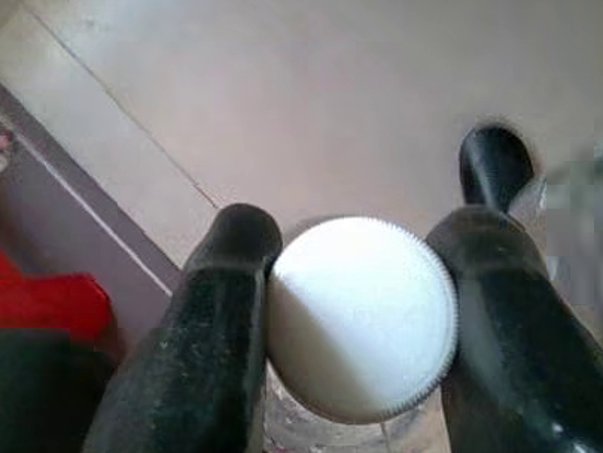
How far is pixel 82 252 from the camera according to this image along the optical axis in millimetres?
714

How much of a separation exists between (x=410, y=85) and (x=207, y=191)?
24.4cm

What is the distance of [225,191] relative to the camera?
666 mm

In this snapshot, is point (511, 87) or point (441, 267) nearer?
point (441, 267)

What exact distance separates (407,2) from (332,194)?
0.207m

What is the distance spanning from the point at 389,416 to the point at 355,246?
0.022 metres

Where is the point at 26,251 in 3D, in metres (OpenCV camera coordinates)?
(-0.325, 0.029, 0.726)

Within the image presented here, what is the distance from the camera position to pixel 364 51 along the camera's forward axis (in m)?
0.616

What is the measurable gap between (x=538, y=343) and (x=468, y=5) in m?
0.592

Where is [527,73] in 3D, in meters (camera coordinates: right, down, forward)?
(0.221, -0.149, 0.587)

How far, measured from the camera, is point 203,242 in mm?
87

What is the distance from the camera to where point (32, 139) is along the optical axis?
71.5 cm

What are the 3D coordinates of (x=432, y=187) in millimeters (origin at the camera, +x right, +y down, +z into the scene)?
(131, -39, 608)

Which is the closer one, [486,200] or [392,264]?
[392,264]

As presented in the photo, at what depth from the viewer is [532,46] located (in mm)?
585

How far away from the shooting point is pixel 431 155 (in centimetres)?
60.8

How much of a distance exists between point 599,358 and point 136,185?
0.664 m

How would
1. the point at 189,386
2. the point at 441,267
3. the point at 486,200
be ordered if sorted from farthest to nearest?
1. the point at 486,200
2. the point at 441,267
3. the point at 189,386

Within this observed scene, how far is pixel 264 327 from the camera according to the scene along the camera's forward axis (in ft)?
0.245

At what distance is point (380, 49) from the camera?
0.612 metres

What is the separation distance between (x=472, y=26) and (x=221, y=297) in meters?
0.589

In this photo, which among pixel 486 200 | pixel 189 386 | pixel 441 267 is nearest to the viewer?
pixel 189 386

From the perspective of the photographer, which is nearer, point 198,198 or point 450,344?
point 450,344
